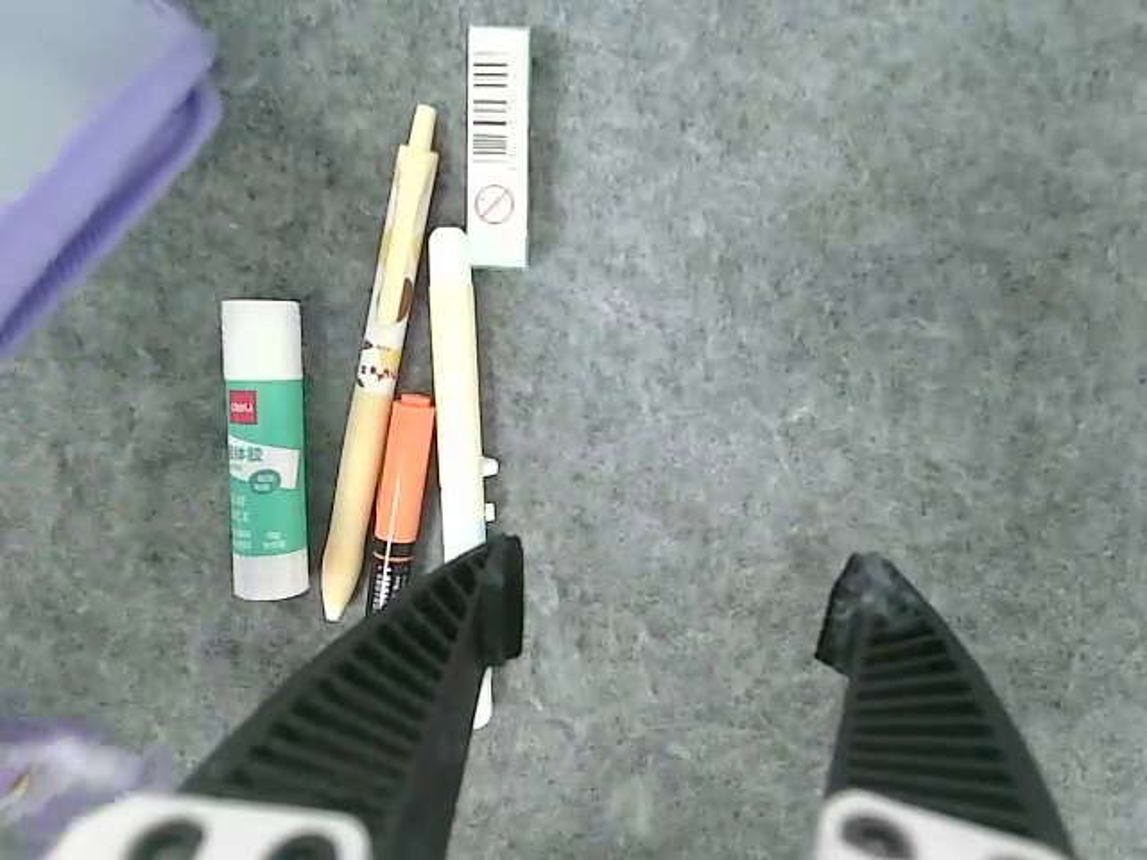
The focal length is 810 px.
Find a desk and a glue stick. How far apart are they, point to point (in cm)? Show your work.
Desk: pixel (807, 269), depth ≈ 23.0 cm
Glue stick: pixel (262, 450), depth ≈ 21.7 cm
Offset across the image ≈ 15.8 cm
Depth offset = 23.0 − 21.7 = 1.3 cm
Straight-line distance = √(offset across the image² + depth offset²) = √(15.8² + 1.3²) = 15.9 cm
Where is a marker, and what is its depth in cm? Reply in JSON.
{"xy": [404, 473], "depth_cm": 22.4}
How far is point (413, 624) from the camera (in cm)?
10.9
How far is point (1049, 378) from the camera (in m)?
0.23
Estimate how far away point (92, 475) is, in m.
0.23
